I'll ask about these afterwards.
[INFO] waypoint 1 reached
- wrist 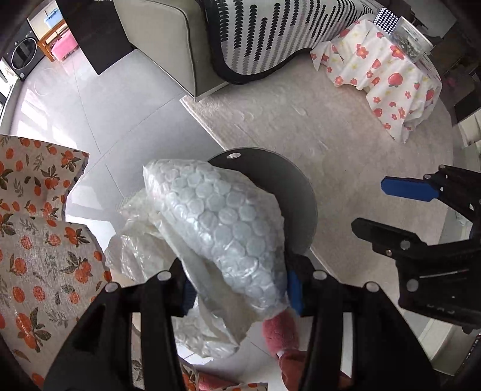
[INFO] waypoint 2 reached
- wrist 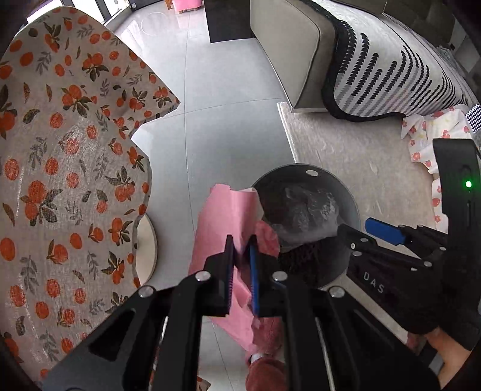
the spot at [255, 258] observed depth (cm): 9.1
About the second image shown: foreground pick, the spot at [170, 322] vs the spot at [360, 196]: spot at [170, 322]
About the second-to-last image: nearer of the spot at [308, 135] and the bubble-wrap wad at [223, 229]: bubble-wrap wad at [223, 229]
